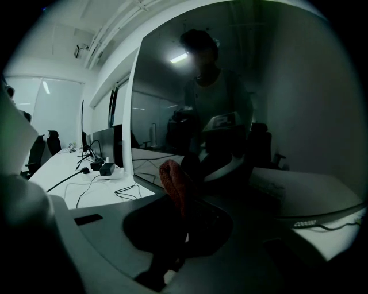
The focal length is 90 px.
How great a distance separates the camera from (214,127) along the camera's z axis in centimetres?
7.5

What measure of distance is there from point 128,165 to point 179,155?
0.525m

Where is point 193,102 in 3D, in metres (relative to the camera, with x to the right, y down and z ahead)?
(0.011, -0.048, 0.083)

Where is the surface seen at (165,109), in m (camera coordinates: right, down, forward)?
(-0.021, -0.049, 0.102)

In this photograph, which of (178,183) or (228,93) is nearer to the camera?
(228,93)

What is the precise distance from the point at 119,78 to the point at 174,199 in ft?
4.856

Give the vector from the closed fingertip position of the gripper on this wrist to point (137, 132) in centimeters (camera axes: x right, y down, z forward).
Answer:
(-7.1, -8.2, 3.2)

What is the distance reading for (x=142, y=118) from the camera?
4.99 inches

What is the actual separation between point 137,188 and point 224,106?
369mm

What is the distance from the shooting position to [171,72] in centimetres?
9.0

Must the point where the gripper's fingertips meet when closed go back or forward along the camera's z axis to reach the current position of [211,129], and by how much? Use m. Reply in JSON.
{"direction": "back", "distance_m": 0.030}

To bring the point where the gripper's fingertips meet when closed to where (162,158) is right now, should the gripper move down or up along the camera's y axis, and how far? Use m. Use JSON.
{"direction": "up", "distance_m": 0.039}

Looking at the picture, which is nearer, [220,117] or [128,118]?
[220,117]

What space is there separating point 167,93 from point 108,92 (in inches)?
66.79

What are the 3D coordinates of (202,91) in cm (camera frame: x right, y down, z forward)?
(2.0, -5.6, 7.5)

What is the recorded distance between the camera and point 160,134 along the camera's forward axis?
0.111 meters

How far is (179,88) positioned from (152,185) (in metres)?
0.146

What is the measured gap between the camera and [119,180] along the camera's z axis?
0.337 meters

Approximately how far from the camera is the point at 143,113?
0.410 ft

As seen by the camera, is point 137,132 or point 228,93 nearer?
point 228,93

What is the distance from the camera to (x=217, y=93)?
0.225 ft

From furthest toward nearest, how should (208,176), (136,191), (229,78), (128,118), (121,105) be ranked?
(121,105) > (128,118) > (136,191) > (208,176) > (229,78)

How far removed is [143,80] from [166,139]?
0.377ft

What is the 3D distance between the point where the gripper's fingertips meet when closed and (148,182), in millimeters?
62

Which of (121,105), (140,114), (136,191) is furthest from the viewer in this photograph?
(121,105)

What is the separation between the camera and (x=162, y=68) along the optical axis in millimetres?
96

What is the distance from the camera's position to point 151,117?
116mm
